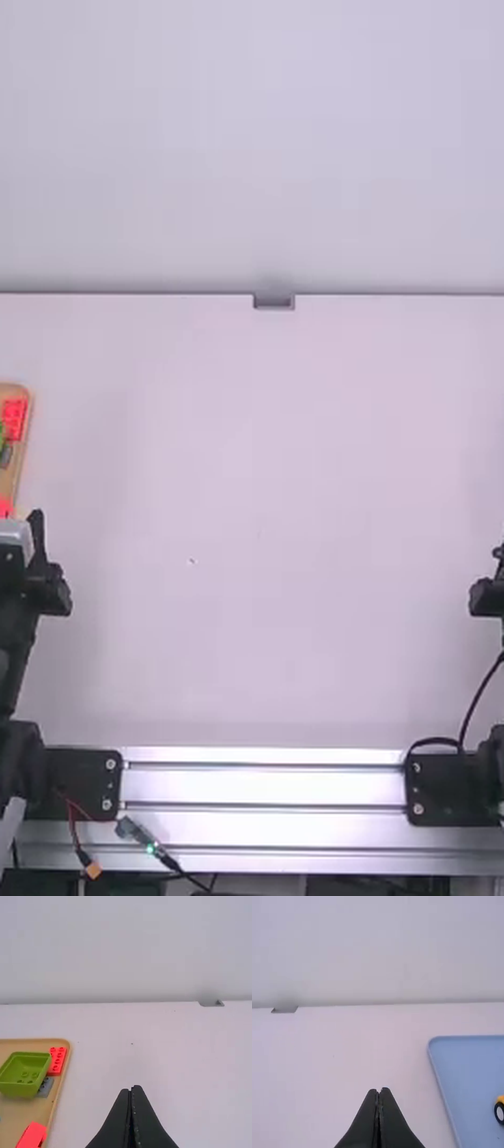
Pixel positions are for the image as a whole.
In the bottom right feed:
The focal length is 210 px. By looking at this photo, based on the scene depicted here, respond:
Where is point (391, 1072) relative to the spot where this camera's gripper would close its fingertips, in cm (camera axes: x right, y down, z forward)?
(2.2, 5.3, 26.5)

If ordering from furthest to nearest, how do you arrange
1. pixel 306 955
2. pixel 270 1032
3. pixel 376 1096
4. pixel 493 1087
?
pixel 306 955
pixel 270 1032
pixel 493 1087
pixel 376 1096

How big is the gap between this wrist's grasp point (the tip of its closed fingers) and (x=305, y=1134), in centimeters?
22.9

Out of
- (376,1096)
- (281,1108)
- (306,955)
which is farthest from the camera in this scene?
(306,955)

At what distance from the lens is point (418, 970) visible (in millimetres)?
552

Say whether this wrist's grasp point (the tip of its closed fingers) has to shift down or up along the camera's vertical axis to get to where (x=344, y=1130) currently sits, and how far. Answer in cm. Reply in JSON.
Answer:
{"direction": "down", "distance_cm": 10.9}

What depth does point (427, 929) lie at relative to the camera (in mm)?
499

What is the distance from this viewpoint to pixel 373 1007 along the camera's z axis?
1.842 feet

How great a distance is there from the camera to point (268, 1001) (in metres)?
0.589

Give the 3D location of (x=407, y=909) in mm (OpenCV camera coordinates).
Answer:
(69, -261, 476)

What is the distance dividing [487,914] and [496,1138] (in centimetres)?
47.6

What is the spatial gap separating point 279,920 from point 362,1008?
287 millimetres

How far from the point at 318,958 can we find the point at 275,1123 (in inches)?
15.44

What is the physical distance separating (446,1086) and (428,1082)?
3.0 cm

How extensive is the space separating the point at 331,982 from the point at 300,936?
0.134 meters

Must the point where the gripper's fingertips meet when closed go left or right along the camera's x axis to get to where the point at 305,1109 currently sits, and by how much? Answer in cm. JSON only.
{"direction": "left", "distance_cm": 10.8}

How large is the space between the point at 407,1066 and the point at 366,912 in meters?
0.359

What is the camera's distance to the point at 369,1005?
1.886ft

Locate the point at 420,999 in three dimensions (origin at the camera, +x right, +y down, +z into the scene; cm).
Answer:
(12.2, -6.6, 59.6)

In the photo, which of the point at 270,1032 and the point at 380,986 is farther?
the point at 380,986

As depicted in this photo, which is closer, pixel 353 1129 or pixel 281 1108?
pixel 353 1129

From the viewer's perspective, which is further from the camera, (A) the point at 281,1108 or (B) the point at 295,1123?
(A) the point at 281,1108

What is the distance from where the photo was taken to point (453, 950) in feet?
1.728

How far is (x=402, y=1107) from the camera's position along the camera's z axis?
300 millimetres

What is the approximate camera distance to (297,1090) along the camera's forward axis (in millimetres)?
329

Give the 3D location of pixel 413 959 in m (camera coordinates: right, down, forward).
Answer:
(0.091, -0.163, 0.536)

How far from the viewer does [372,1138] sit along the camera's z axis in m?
0.057
